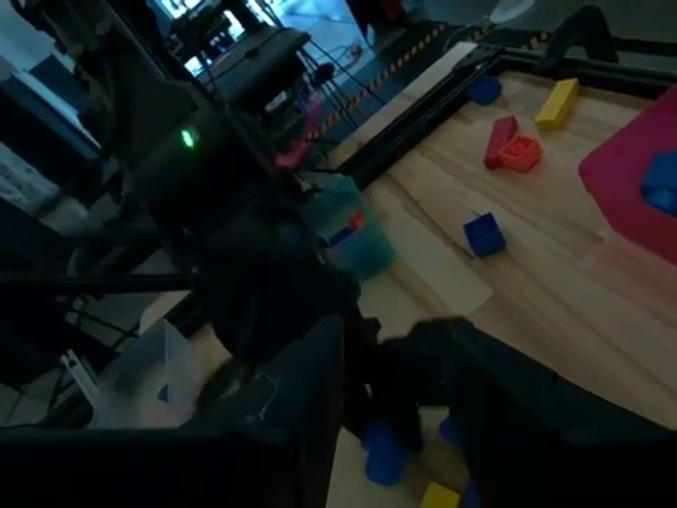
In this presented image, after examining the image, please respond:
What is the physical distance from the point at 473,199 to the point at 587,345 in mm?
225

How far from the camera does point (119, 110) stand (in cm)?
27.6

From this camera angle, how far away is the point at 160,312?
80.2 centimetres

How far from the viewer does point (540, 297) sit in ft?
1.25

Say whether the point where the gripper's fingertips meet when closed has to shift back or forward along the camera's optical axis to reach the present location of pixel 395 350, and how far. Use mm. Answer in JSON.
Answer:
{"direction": "forward", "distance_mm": 175}

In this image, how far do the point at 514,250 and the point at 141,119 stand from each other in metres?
0.33

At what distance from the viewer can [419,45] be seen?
3.23 meters

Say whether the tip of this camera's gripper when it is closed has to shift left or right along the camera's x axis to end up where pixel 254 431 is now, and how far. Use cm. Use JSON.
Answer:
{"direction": "left", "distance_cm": 2.5}

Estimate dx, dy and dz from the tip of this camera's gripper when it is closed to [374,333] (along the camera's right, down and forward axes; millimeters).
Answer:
(11, 37, 211)

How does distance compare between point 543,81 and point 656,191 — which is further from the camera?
point 543,81

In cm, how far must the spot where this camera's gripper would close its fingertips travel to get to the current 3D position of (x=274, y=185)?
16.5

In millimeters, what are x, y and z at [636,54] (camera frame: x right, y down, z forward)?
(1201, -803, 1786)

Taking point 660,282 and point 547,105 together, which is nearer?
point 660,282

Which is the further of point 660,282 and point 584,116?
point 584,116

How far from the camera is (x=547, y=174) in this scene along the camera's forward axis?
1.540 feet

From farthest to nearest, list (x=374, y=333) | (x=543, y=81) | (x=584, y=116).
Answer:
(x=543, y=81), (x=584, y=116), (x=374, y=333)

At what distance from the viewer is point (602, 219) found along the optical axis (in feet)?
1.29

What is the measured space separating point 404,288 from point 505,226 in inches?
4.80

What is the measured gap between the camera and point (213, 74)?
1.15 meters

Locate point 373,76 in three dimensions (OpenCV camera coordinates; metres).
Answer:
(0.251, -1.268, 3.273)

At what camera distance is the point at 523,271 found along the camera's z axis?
0.41 m

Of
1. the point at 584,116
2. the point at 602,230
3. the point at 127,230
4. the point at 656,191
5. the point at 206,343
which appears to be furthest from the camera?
the point at 127,230

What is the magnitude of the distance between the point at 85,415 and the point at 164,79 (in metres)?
0.62

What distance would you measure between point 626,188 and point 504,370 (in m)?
0.37

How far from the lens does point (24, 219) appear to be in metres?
3.86

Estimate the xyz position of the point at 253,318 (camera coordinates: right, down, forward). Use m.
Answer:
(-0.039, 0.029, 0.209)

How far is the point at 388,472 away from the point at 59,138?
4.57 metres
